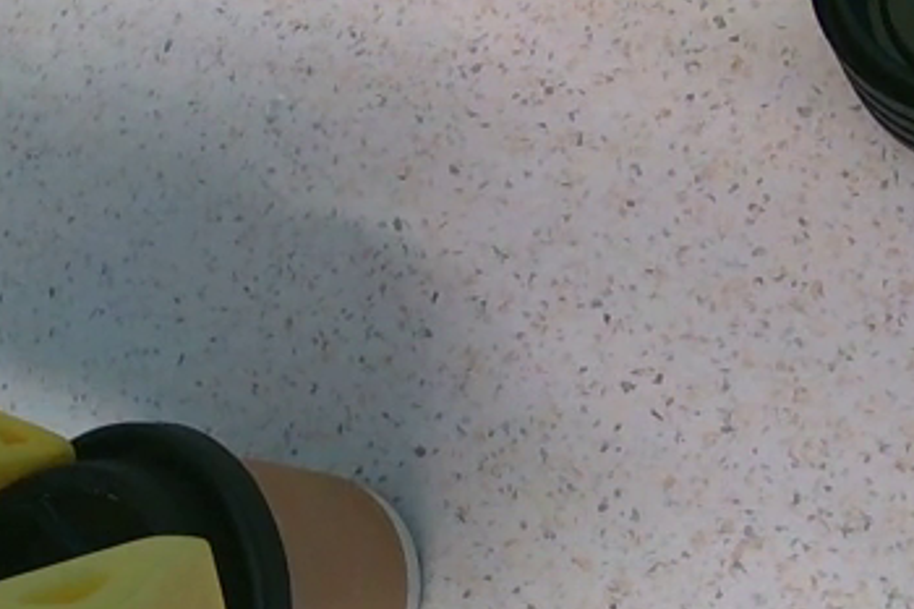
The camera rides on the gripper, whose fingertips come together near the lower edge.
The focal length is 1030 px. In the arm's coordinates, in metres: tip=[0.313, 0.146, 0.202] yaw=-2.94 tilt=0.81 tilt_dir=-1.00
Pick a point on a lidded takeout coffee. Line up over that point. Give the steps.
Lidded takeout coffee: at (317, 576)
Where the gripper would land: (868, 528)
Gap right in the image ≈ -0.119 m
Gap up in the image ≈ -0.008 m
Image right, in the arm's axes = (cos(yaw), sin(yaw)) = (cos(-2.94), sin(-2.94)) = (-0.980, -0.200)
Image up, in the arm's axes = (-sin(yaw), cos(yaw)) = (0.200, -0.980)
Move = gap right × image right + gap up × image up = -0.119 × (-0.980, -0.200) + (-0.008) × (0.200, -0.980) = (0.115, 0.032) m
Target = tip + move = (0.313, 0.146) + (0.115, 0.032) = (0.428, 0.178) m
Distance to move = √(0.115² + 0.032²) = 0.119 m
Lined up before the move (within 0.02 m)? 0.119 ≥ 0.02, so no
